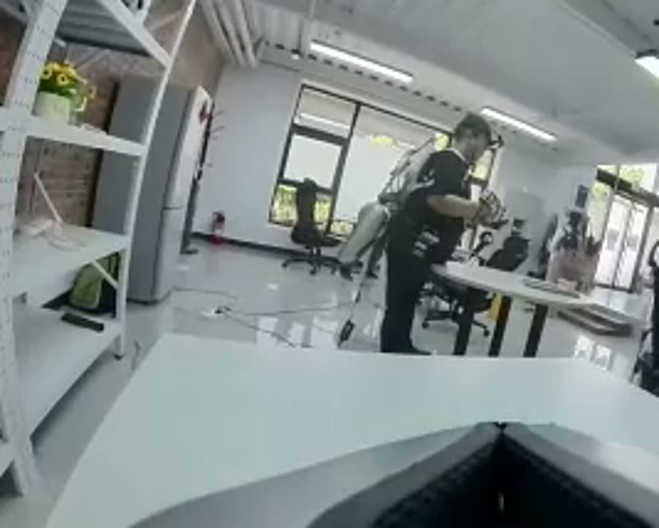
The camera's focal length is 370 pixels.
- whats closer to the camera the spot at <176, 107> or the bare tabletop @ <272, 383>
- the bare tabletop @ <272, 383>
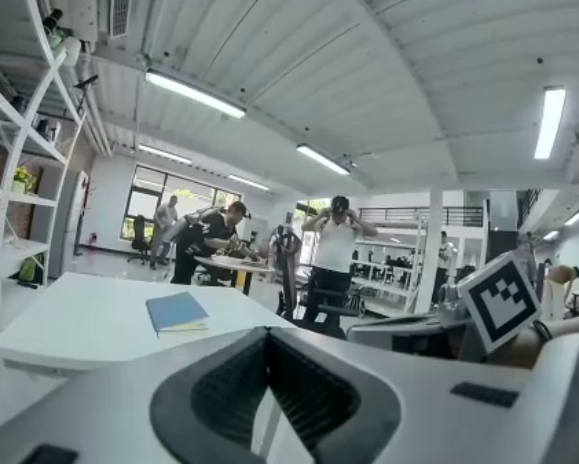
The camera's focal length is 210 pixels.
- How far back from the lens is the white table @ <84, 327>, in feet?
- 1.0 feet
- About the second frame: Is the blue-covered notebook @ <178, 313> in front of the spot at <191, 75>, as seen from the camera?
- yes
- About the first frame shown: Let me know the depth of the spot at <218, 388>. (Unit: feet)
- 1.5 feet
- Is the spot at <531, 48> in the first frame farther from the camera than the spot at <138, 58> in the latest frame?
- yes
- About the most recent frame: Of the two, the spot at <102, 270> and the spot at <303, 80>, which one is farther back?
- the spot at <102, 270>
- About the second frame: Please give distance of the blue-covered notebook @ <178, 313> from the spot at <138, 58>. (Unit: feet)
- 7.3 feet
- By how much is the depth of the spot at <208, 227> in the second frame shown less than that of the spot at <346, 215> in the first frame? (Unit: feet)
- 9.3 feet
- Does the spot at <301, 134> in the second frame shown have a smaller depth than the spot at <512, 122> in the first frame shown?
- yes
